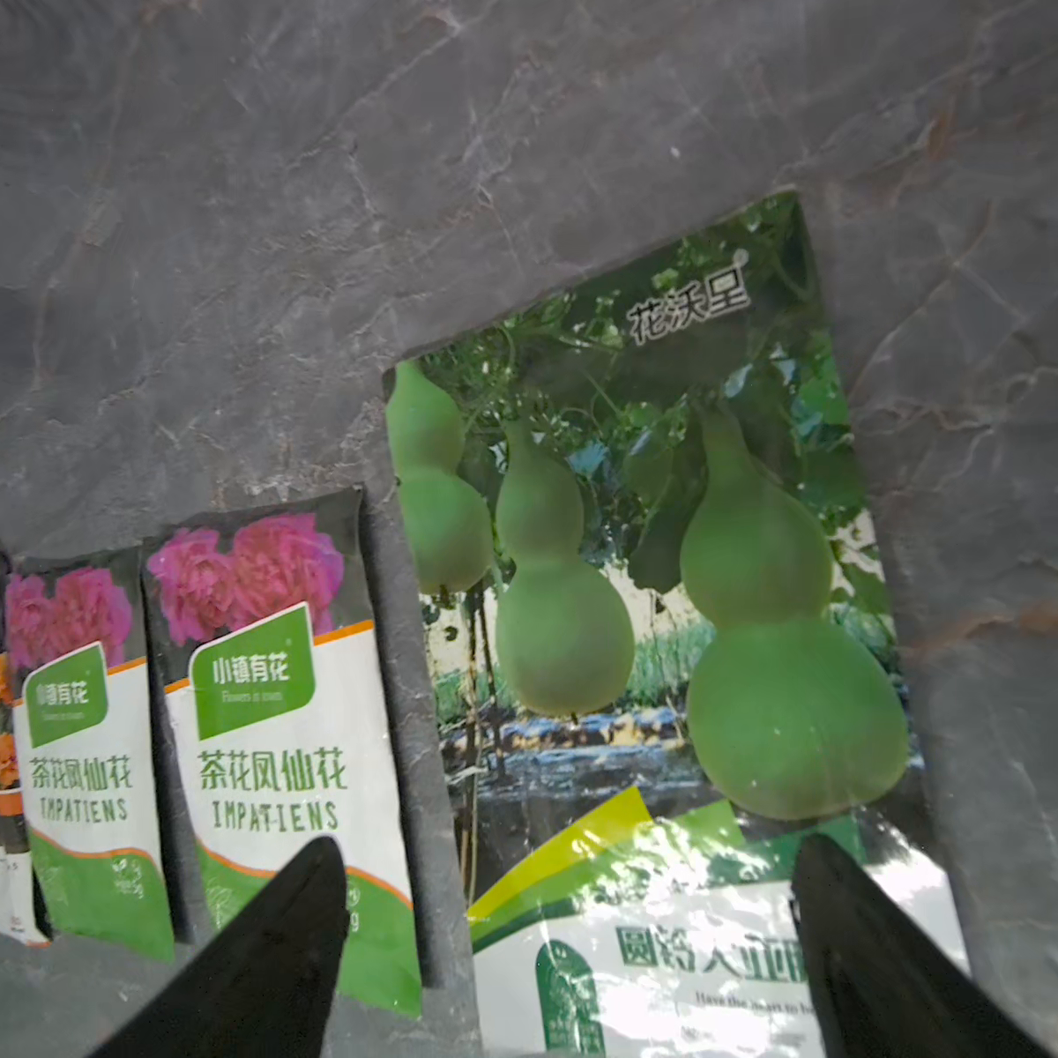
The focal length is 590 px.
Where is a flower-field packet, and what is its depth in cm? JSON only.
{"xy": [75, 607], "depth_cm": 24.3}
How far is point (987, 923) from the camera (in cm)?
11.6
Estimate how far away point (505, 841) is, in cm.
15.9
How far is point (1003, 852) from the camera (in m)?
0.115
